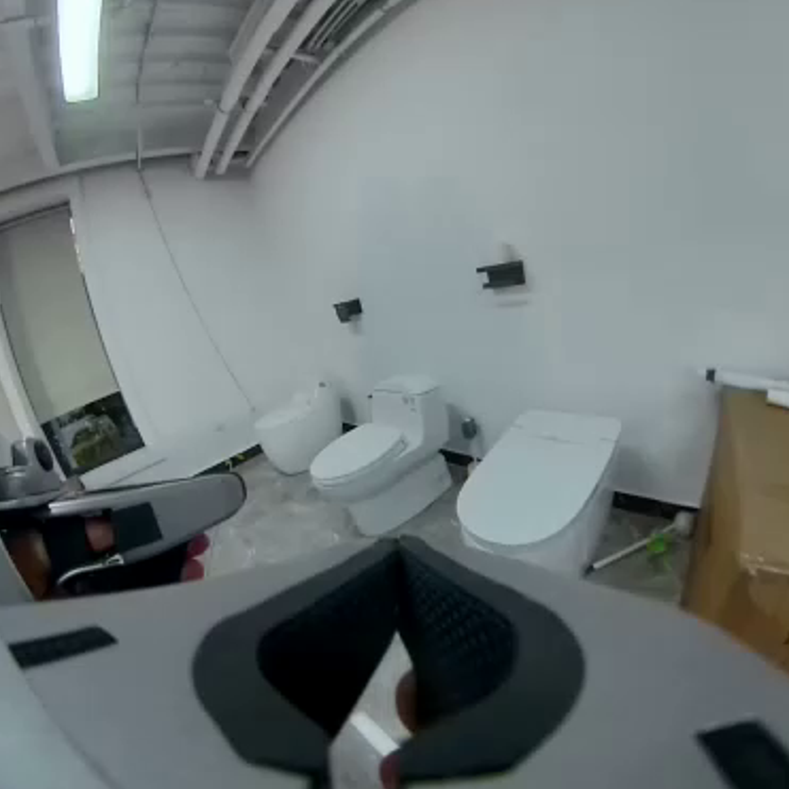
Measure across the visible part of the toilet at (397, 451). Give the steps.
Real size ≈ 70.4 cm
Endpoints: (346, 506), (443, 404)
Apparent size = √((443 − 346)² + (506 − 404)²) = 141 px
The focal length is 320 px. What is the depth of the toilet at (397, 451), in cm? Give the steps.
Depth = focal length × real size ÷ apparent size = 320 × 70.4 ÷ 141 = 159.8 cm
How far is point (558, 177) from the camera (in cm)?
92.7
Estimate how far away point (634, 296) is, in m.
0.907
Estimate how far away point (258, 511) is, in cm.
200.6
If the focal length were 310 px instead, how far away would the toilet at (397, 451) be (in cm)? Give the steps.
Depth = focal length × real size ÷ apparent size = 310 × 70.4 ÷ 141 = 154.8 cm
